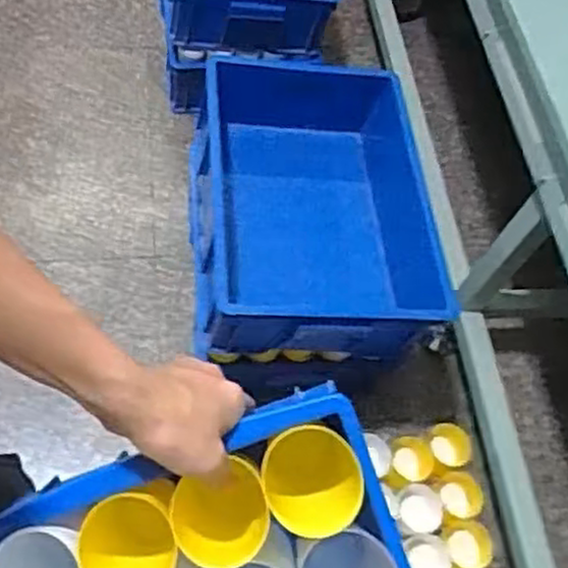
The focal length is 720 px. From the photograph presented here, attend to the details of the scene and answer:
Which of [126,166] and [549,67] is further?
[126,166]

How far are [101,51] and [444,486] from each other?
3.833 ft

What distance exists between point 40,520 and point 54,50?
1.398 meters

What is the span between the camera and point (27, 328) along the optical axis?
1.318ft

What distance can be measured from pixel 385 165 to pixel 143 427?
0.955m

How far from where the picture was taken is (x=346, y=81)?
1.225 m

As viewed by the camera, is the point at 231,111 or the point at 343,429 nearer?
the point at 343,429

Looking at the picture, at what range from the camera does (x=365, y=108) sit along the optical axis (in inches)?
50.47

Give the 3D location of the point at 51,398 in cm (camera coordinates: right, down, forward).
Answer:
(-41.2, 19.8, 128.6)

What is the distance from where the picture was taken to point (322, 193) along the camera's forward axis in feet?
4.233

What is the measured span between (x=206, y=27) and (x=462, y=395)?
2.804 ft

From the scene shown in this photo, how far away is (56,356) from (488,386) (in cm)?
102.4

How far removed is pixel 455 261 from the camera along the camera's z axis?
159.6cm

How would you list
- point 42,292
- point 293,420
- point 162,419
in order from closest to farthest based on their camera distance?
point 42,292
point 162,419
point 293,420

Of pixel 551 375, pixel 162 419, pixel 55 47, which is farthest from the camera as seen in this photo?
pixel 55 47

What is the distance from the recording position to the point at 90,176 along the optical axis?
1477 mm

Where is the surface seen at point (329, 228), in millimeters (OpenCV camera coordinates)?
(76, -100, 1265)

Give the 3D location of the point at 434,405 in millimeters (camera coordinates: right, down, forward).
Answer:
(271, 215, 1429)

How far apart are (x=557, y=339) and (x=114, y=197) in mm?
899

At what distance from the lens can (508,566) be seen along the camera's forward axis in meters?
1.278

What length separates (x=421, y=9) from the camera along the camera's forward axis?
171.5cm

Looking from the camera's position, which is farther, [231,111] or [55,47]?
[55,47]

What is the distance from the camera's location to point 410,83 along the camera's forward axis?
168.3 cm
